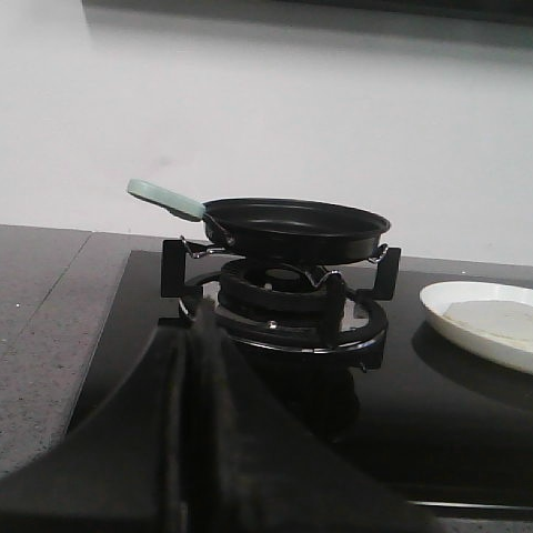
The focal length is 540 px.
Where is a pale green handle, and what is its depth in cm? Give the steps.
Position in the image: (185, 208)
Endpoints: (128, 186), (204, 215)
Span in pixels = sqrt((204 - 128)^2 + (215 - 186)^2) = 81 px
Real span ≈ 5.9 cm
Distance = focal length * real span / span in pixels = 540 * 5.9 / 81 = 39.3 cm
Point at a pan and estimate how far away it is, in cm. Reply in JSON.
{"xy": [313, 239], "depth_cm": 37.9}
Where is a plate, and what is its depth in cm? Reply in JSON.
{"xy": [521, 354], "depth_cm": 37.6}
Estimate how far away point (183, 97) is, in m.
0.696
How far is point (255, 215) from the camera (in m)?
0.523
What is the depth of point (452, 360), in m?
0.415
